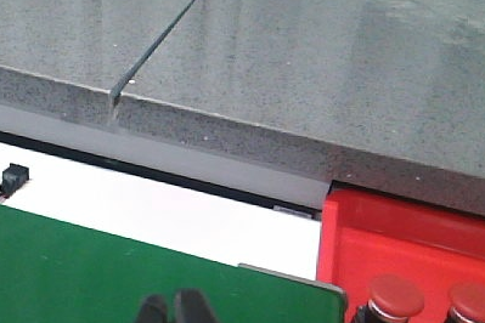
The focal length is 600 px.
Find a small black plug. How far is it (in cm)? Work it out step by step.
Position in the image: (16, 175)
Opposite edges: (0, 191), (24, 167)
Apparent span = sqrt((24 - 0)^2 + (191 - 167)^2) = 34 px
True span ≈ 3.5 cm
Depth = focal length * true span / apparent span = 600 * 3.5 / 34 = 61.8 cm
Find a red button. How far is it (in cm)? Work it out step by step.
Position in the image: (396, 296)
Opposite edges: (371, 296), (422, 296)
Apparent span = 422 - 371 = 51 px
True span ≈ 3.5 cm
Depth = focal length * true span / apparent span = 600 * 3.5 / 51 = 41.2 cm
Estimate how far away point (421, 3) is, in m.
0.960
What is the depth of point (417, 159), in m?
0.538
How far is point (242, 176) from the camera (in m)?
0.605
